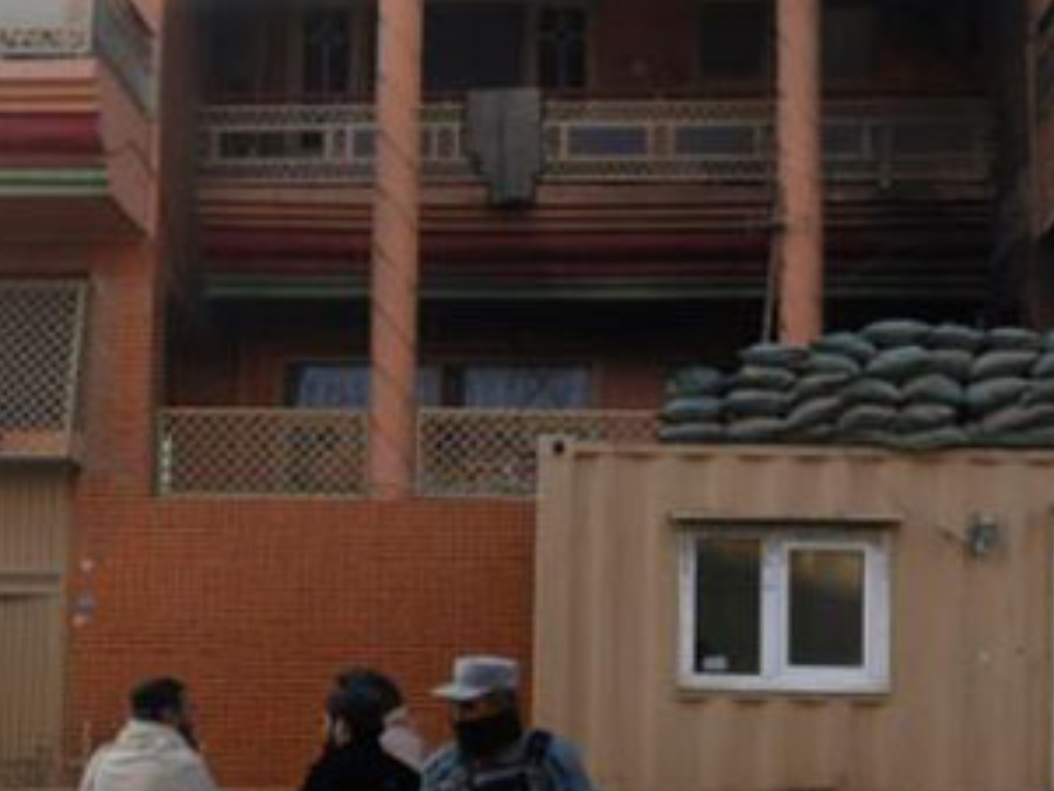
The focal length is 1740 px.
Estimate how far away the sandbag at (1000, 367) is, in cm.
921.9
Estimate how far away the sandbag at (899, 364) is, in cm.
914.8
